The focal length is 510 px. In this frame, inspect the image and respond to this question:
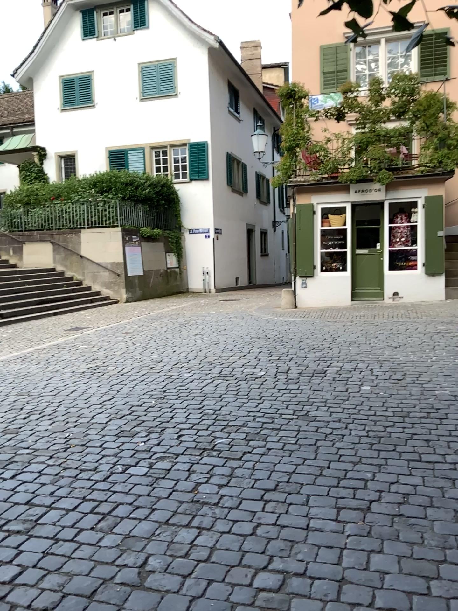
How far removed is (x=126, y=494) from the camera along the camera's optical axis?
313 centimetres

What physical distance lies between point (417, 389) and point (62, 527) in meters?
3.49

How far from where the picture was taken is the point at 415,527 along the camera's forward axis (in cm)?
261

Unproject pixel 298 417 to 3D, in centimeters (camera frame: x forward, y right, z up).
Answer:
(433, 58, -97)

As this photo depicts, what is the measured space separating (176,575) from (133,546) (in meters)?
0.34

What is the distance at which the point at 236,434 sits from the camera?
4.02m

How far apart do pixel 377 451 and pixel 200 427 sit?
4.72ft

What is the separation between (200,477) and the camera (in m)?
3.31

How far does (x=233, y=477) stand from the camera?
3287 mm

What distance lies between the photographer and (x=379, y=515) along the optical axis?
2.74 meters

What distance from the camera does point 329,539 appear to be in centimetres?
255

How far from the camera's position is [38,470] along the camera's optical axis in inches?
140

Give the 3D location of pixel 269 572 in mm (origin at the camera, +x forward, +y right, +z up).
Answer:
(2314, 181, -1228)

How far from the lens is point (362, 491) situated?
3.00 m

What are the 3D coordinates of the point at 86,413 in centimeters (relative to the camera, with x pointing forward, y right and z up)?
(470, -134, -101)
